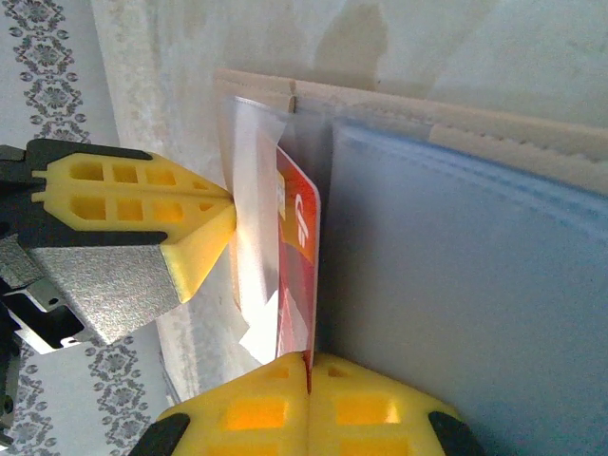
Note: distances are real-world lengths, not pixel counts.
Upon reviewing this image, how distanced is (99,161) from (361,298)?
0.339 feet

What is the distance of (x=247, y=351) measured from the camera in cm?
18.7

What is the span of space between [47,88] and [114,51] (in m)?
0.23

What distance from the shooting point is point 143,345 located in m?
0.62

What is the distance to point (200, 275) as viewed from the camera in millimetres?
137

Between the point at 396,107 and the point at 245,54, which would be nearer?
the point at 396,107

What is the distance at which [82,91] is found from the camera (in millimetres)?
558

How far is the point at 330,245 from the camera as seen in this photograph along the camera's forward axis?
100 millimetres

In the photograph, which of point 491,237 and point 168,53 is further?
point 168,53

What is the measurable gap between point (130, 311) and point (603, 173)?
0.13 metres

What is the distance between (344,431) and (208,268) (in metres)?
0.09

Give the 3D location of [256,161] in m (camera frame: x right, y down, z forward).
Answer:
(-0.016, -0.023, 0.122)

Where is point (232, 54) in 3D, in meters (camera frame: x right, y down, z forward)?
(-0.026, -0.064, 0.133)

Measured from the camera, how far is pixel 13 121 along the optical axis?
1.712 feet

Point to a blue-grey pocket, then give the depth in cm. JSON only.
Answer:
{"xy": [457, 285], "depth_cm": 6.7}

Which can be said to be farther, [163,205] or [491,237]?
[163,205]

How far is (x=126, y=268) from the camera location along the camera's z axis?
116mm

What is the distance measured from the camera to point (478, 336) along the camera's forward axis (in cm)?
6.5
